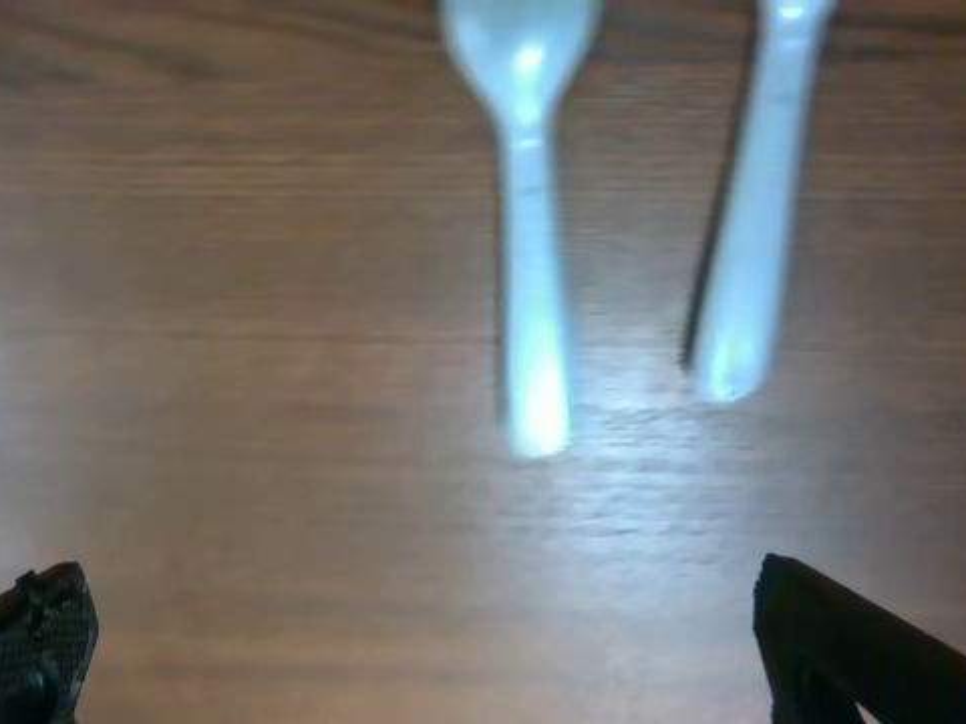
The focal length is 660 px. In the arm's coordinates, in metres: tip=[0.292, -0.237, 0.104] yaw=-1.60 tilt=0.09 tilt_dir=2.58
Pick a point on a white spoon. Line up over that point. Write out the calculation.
White spoon: at (524, 222)
Going straight down, the gripper lands at: (426, 294)
Gap right in the picture ≈ 0.025 m
Gap up in the picture ≈ 0.024 m
Picture right, in the arm's axes = (cos(yaw), sin(yaw)) = (cos(-1.60), sin(-1.60)) = (-0.029, -1.000)
Picture up, in the arm's axes = (-sin(yaw), cos(yaw)) = (1.000, -0.029)
Move = gap right × picture right + gap up × picture up = 0.025 × (-0.029, -1.000) + 0.024 × (1.000, -0.029) = (0.023, -0.026) m
Target = tip + move = (0.292, -0.237) + (0.023, -0.026) = (0.315, -0.263) m
Distance to move = √(0.023² + (-0.026)²) = 0.035 m
Lined up to begin with (within 0.02 m)? 0.035 ≥ 0.02, so no
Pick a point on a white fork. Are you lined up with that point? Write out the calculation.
White fork: at (757, 202)
Going straight down, the gripper lands at: (426, 294)
Gap right in the picture ≈ 0.085 m
Gap up in the picture ≈ 0.031 m
Picture right, in the arm's axes = (cos(yaw), sin(yaw)) = (cos(-1.60), sin(-1.60)) = (-0.029, -1.000)
Picture up, in the arm's axes = (-sin(yaw), cos(yaw)) = (1.000, -0.029)
Move = gap right × picture right + gap up × picture up = 0.085 × (-0.029, -1.000) + 0.031 × (1.000, -0.029) = (0.029, -0.086) m
Target = tip + move = (0.292, -0.237) + (0.029, -0.086) = (0.321, -0.323) m
Distance to move = √(0.029² + (-0.086)²) = 0.091 m
Lined up (within 0.02 m)? 0.091 ≥ 0.02, so no
